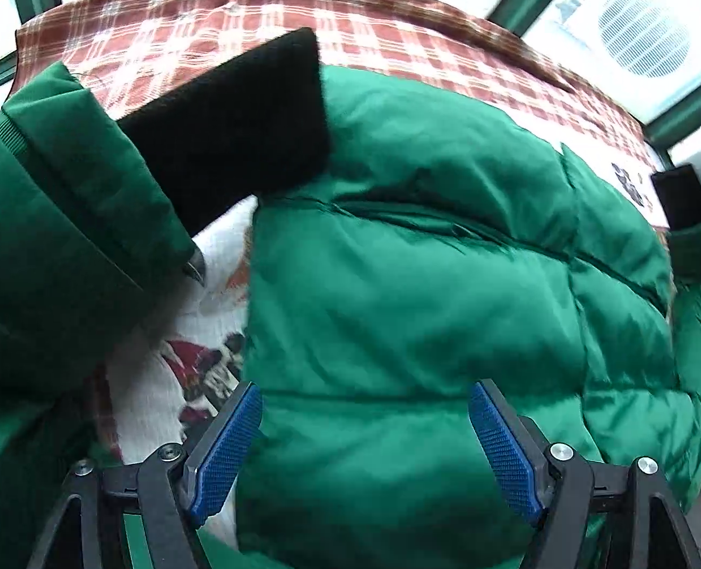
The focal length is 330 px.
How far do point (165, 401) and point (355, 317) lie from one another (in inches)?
4.84

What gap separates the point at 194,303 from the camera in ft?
0.604

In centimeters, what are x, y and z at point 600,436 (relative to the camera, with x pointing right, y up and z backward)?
(19.0, -11.5, -17.9)

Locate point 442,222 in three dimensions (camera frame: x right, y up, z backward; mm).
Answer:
(57, 39, -197)

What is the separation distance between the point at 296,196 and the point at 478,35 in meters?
0.407

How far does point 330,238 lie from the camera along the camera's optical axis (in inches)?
7.18

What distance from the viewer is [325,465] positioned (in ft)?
0.481

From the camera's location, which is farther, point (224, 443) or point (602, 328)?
point (602, 328)

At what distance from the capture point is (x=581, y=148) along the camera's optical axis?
361 mm

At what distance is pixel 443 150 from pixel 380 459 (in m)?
0.192

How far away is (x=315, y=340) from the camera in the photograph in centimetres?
17.0

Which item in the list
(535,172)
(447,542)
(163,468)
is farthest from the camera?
(535,172)

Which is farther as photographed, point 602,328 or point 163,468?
point 602,328

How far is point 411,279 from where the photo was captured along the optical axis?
176 mm

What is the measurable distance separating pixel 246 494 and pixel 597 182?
0.409 meters

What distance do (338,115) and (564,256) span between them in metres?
0.204

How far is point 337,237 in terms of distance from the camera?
0.598 feet

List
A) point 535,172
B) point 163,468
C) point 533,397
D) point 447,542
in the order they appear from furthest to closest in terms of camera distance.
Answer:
point 535,172
point 533,397
point 447,542
point 163,468

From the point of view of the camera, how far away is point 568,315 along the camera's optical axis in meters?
0.201

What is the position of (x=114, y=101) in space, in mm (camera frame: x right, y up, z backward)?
(-213, 165, -206)

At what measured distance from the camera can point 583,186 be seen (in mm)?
255

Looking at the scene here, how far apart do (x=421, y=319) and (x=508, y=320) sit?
59 mm

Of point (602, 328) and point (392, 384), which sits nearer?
point (392, 384)
